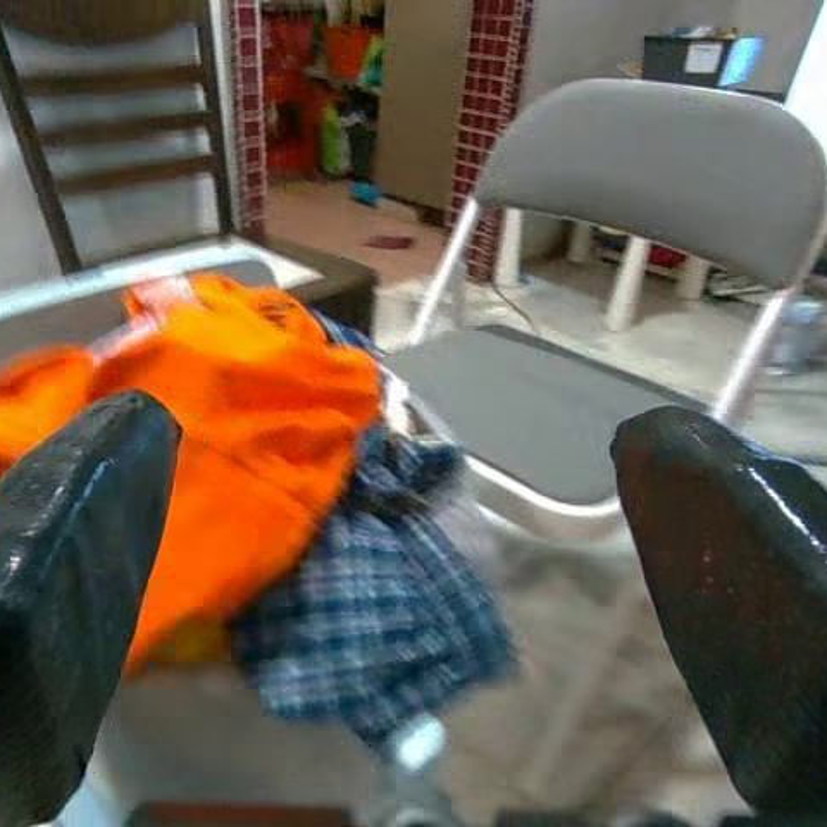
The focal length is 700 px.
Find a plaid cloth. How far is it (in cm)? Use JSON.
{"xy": [381, 628], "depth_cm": 30.8}
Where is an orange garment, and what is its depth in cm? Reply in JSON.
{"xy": [274, 404], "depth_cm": 34.6}
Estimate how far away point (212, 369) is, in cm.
33.2
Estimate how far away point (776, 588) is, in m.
0.068
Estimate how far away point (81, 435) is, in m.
0.082
